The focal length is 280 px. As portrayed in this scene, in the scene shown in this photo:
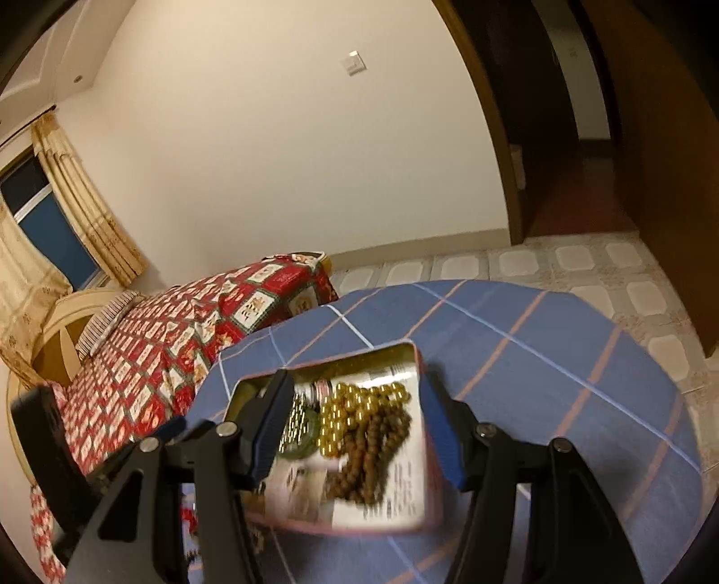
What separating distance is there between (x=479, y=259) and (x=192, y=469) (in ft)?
4.52

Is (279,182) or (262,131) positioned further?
(279,182)

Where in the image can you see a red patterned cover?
(180,328)

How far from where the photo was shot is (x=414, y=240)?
4.571ft

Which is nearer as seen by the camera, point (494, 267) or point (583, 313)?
point (583, 313)

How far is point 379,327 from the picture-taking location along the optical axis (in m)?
0.31

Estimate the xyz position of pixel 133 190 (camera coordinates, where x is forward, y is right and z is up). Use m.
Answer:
(1.680, -1.903, 1.013)

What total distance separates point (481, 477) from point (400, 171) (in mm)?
1286

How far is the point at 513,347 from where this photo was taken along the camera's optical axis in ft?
0.68

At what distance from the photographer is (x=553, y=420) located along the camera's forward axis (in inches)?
5.86

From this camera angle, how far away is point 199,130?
122.5cm

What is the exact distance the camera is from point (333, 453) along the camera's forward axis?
21.0cm

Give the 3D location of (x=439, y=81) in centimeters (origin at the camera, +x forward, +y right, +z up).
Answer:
(78.1, 35.2, 90.1)

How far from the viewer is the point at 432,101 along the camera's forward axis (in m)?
0.86

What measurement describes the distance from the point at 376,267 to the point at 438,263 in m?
0.36

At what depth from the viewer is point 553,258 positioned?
39.52 inches

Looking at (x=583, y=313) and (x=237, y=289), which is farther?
(x=237, y=289)

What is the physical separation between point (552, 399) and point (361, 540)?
17.9 centimetres

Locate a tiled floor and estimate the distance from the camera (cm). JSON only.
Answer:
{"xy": [584, 265], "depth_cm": 88.1}

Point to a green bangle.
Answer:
[301,443]

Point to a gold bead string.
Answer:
(355, 411)

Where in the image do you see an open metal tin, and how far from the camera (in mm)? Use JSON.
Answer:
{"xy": [407, 347], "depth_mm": 226}
